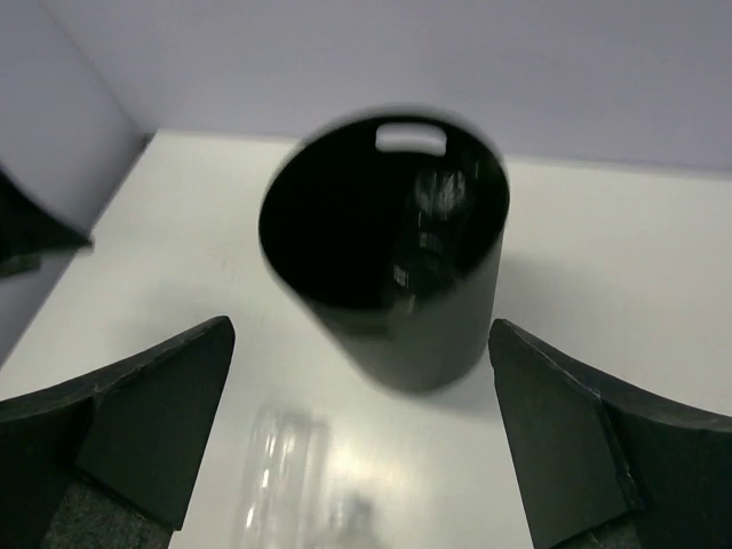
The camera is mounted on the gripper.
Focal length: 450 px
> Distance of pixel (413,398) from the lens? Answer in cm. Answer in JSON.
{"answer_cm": 49.9}
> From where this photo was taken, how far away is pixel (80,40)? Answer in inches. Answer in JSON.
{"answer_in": 28.4}
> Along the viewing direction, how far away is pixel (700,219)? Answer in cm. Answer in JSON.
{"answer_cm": 52.6}
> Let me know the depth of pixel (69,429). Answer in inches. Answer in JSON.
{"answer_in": 2.8}
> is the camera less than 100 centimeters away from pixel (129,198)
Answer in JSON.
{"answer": true}
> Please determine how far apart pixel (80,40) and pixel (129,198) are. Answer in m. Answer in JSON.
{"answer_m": 0.263}
